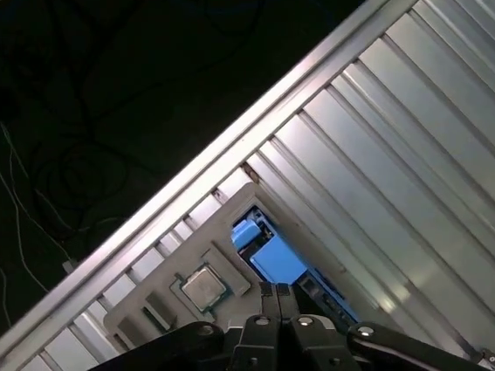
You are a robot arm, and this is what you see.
- Width of the processor chip please. (Unit: cm)
- Somewhere near 3.2 cm.
- Let me know the depth of the processor chip. (Unit: cm)
- It's 32.7 cm away.
